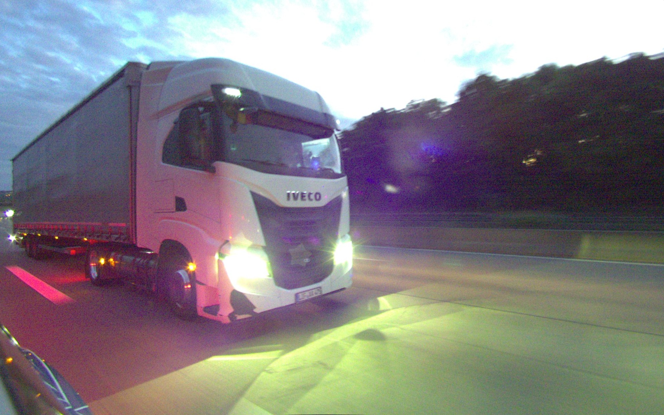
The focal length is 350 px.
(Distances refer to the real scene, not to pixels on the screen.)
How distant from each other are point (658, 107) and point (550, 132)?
735cm

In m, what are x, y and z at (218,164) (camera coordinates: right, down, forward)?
(-2.07, -0.78, 6.60)

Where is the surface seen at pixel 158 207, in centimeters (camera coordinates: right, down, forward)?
(-268, 1, 548)

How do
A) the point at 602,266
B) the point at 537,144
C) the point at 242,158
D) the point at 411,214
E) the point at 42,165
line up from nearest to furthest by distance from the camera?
the point at 242,158 < the point at 602,266 < the point at 42,165 < the point at 537,144 < the point at 411,214

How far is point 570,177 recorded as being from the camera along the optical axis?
31565 mm

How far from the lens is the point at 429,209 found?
4093cm

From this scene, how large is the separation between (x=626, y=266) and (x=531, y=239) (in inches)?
114

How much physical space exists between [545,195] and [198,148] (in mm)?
34532

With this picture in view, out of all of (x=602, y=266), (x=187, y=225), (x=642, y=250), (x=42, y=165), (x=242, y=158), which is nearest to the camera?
(x=187, y=225)

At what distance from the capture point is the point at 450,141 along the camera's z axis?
36.9m

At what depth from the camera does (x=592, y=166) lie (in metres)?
30.4

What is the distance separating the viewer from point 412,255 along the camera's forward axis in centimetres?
1154

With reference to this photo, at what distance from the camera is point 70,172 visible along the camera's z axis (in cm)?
837

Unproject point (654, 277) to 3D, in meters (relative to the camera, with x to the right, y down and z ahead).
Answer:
(6.82, 1.44, 7.18)

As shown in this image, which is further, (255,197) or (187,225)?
(255,197)

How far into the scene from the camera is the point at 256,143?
7.22 meters

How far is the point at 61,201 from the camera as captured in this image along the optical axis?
883 cm

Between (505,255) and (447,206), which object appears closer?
(505,255)

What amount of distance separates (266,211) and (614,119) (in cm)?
3274

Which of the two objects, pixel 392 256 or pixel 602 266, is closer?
pixel 602 266

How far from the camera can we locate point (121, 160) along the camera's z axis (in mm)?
6265

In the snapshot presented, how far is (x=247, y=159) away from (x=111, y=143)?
8.42 ft

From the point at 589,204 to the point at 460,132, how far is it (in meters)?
12.9
